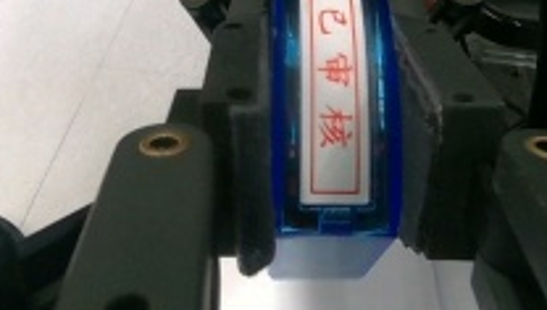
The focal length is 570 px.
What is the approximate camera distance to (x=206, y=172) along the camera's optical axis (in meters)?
0.076

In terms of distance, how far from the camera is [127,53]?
1.092 feet

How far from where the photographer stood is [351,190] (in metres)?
0.109

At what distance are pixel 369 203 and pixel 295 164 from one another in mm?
16

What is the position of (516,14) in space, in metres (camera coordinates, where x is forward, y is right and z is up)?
(0.771, 0.338, 0.195)

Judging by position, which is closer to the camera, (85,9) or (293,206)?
(293,206)

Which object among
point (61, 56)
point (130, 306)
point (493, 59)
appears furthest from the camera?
point (493, 59)

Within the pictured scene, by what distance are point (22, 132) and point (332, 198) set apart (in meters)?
0.227

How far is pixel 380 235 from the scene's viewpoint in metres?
0.110

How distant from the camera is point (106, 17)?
0.354 m

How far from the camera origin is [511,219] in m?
0.077

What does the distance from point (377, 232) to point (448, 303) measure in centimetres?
14.8

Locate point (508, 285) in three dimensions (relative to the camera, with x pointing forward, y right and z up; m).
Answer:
(0.082, 0.034, -0.019)

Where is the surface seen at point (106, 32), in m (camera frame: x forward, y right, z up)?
(0.344, -0.101, 0.074)

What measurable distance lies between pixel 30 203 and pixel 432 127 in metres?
0.219

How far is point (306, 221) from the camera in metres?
0.111

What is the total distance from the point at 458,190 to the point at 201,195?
1.76 inches

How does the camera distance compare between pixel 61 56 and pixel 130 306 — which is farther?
pixel 61 56

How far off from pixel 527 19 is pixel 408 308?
0.654 meters

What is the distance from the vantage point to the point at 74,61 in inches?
12.83

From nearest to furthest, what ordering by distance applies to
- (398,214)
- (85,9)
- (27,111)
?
(398,214), (27,111), (85,9)

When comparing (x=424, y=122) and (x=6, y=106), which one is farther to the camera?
(x=6, y=106)

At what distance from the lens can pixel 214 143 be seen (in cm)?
8.9
